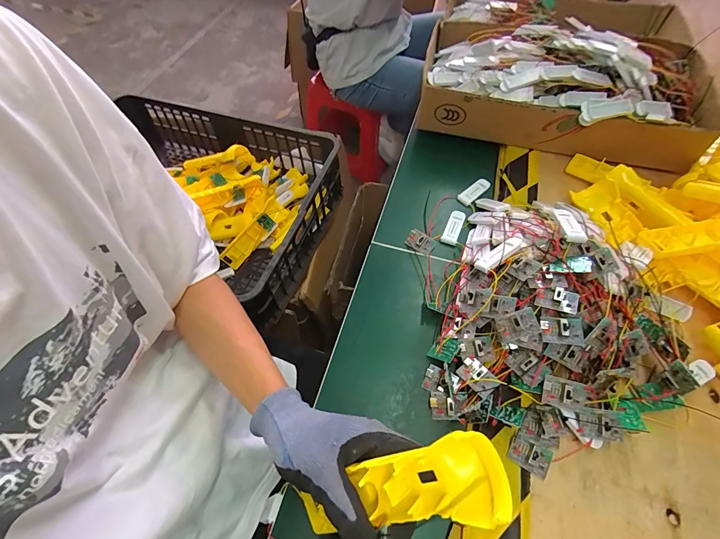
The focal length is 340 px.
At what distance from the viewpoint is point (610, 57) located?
1.464ft

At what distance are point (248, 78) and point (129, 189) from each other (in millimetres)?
2046

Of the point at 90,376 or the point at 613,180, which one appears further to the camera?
the point at 613,180

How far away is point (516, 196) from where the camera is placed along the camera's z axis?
47.6 centimetres

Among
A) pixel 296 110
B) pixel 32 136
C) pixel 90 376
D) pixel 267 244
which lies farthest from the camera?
pixel 296 110

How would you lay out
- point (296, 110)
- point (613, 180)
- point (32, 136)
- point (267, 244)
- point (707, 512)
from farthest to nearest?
point (296, 110)
point (267, 244)
point (613, 180)
point (707, 512)
point (32, 136)

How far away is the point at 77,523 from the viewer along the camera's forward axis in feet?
0.828

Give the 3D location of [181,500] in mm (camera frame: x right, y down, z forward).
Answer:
(-160, 208, 301)

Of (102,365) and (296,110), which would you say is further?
(296,110)

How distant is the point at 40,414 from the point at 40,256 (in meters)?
0.107

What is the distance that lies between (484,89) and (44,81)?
49.6 centimetres

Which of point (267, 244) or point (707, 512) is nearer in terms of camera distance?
point (707, 512)

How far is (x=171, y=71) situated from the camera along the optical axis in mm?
1977

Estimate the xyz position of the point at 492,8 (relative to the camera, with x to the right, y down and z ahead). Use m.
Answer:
(0.261, -0.512, 0.659)

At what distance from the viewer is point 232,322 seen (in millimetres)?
366

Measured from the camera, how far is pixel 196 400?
0.374 meters

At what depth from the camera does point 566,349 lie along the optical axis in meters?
0.313

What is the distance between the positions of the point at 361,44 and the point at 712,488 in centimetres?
115.2

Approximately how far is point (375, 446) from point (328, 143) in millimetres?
600

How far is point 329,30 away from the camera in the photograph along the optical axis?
3.125 ft

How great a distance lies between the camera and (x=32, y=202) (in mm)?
207

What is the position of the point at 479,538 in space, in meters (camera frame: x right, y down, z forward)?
(0.097, 0.217, 0.271)

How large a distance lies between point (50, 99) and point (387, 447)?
1.050 ft
